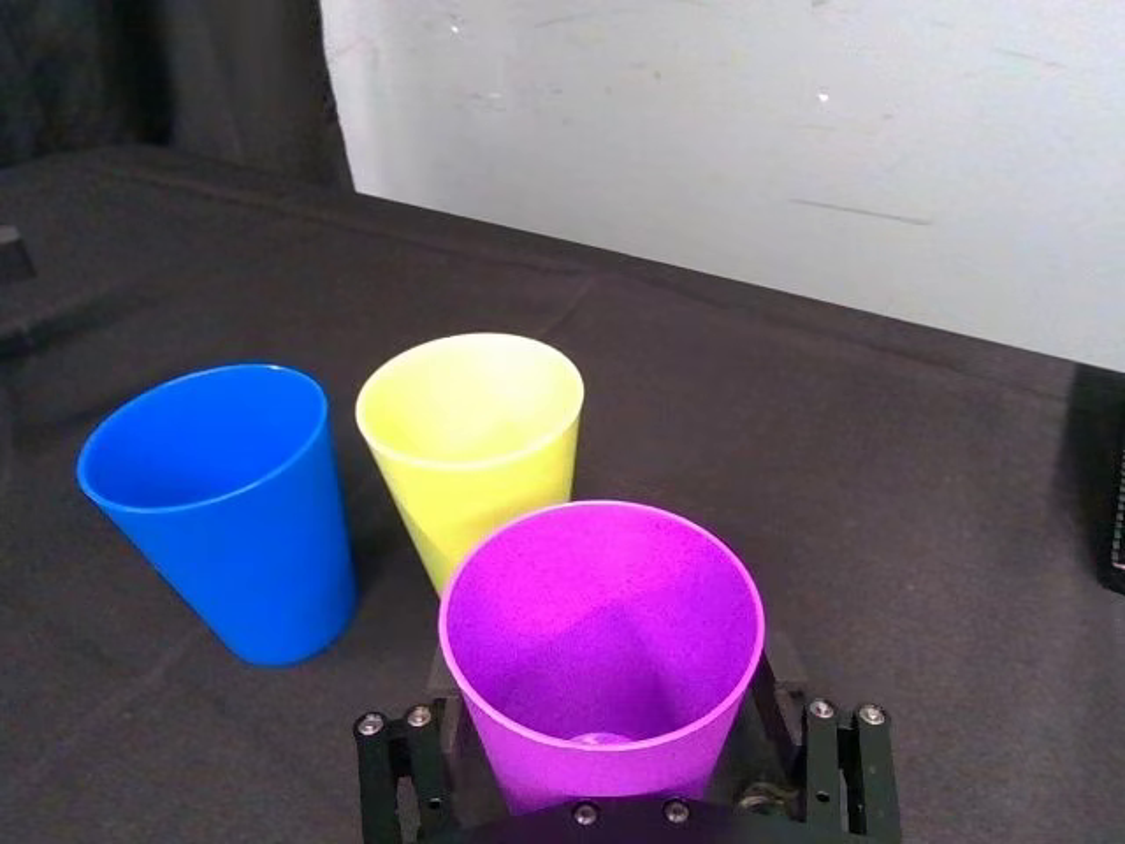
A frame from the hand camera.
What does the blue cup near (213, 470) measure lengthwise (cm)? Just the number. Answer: 9.1
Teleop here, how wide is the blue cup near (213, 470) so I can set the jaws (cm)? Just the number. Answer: 6.0
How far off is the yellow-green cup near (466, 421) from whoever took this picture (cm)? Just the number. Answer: 23.2
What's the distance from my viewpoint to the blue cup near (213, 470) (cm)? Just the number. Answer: 22.4
